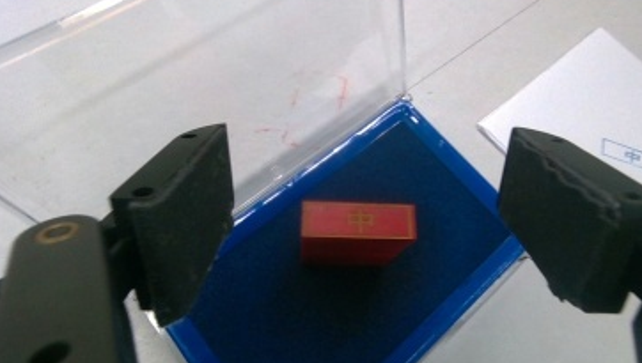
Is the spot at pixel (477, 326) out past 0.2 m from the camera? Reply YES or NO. NO
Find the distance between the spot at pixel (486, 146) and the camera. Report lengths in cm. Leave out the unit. 18.3
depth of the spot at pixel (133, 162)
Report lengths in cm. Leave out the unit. 17.3
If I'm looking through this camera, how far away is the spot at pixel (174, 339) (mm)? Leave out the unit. 133
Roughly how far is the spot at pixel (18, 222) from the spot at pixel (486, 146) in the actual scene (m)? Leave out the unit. 0.207
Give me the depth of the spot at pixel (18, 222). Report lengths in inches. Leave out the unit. 6.4
